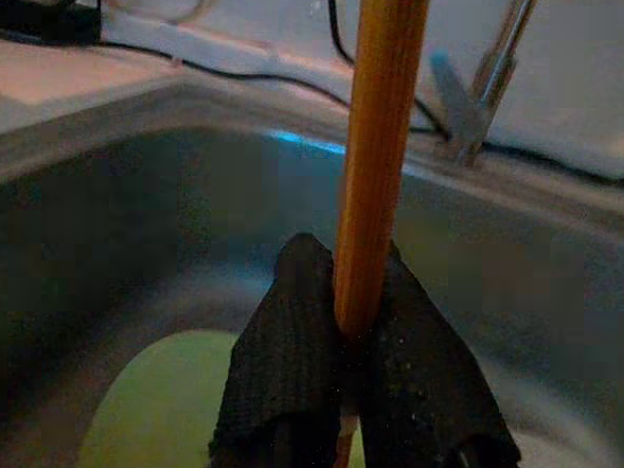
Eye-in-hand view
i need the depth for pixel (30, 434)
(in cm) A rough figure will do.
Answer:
26 cm
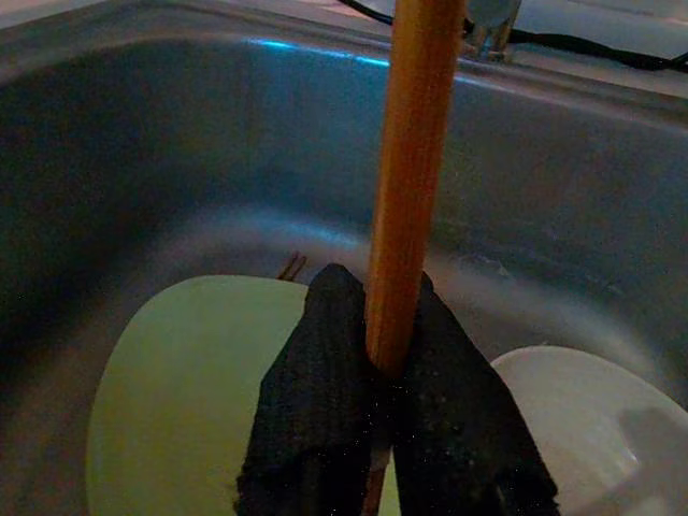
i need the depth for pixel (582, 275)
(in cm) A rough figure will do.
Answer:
33 cm
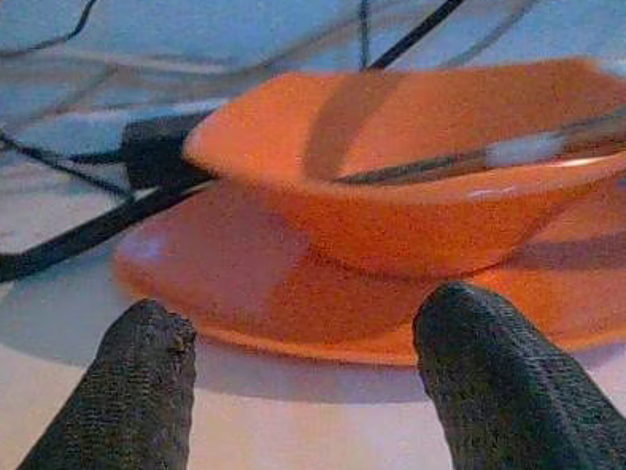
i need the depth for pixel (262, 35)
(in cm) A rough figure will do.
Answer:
42 cm
